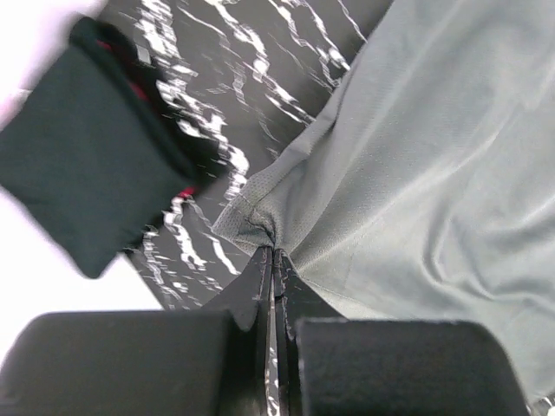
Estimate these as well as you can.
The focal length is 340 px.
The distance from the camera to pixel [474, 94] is 27.9 cm.
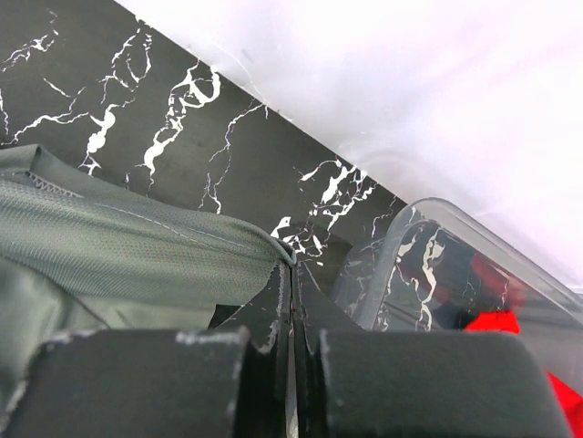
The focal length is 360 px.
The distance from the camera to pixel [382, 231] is 32.0 cm.
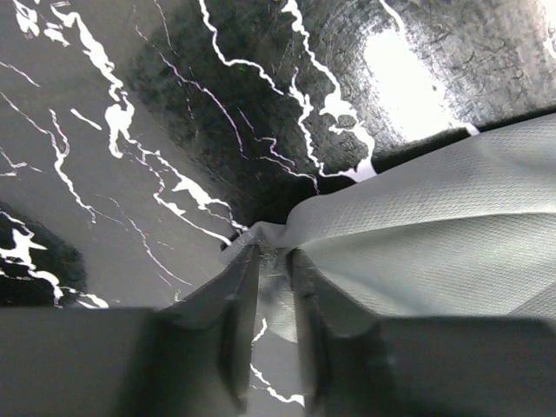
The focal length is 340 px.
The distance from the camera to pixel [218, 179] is 13.7 cm.
